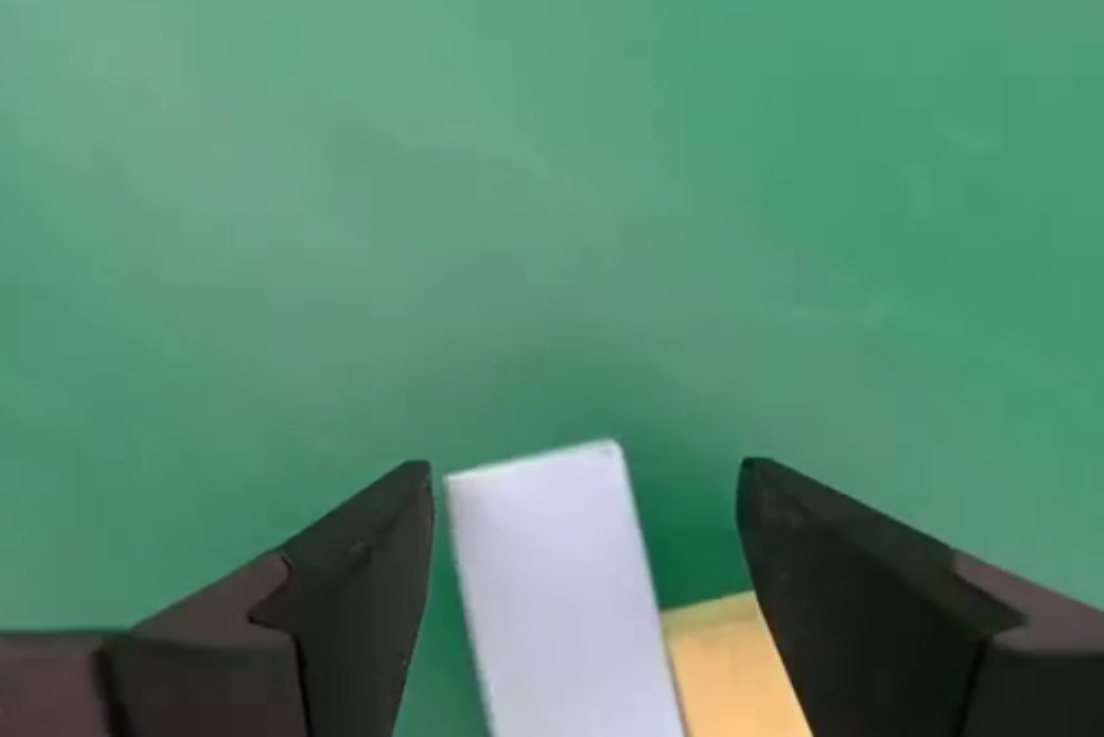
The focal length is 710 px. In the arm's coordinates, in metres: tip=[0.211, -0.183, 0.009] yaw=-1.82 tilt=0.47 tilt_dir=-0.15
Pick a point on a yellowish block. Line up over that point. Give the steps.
Yellowish block: at (742, 670)
Where the gripper would land: (583, 487)
Error right in the image ~ 0.025 m
Error up in the image ~ -0.028 m
Image right, in the arm's axes = (cos(yaw), sin(yaw)) = (cos(-1.82), sin(-1.82)) = (-0.247, -0.969)
Image up, in the arm's axes = (-sin(yaw), cos(yaw)) = (0.969, -0.247)
Move = error right * image right + error up * image up = 0.025 * (-0.247, -0.969) + (-0.028) * (0.969, -0.247) = (-0.033, -0.017) m
Goal = tip + move = (0.211, -0.183) + (-0.033, -0.017) = (0.178, -0.200) m
Distance to move = sqrt((-0.033)**2 + (-0.017)**2) = 0.037 m
Lined up before moving (within 0.02 m)? 0.037 >= 0.02, so no
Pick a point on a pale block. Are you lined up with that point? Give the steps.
Pale block: at (545, 582)
Where the gripper would land: (583, 487)
Error right in the image ~ -0.006 m
Error up in the image ~ -0.015 m
Image right, in the arm's axes = (cos(yaw), sin(yaw)) = (cos(-1.82), sin(-1.82)) = (-0.247, -0.969)
Image up, in the arm's axes = (-sin(yaw), cos(yaw)) = (0.969, -0.247)
Move = error right * image right + error up * image up = -0.006 * (-0.247, -0.969) + (-0.015) * (0.969, -0.247) = (-0.013, 0.010) m
Goal = tip + move = (0.211, -0.183) + (-0.013, 0.010) = (0.198, -0.173) m
Distance to move = sqrt((-0.013)**2 + 0.010**2) = 0.016 m
Lined up (within 0.02 m)? 0.016 < 0.02, so yes
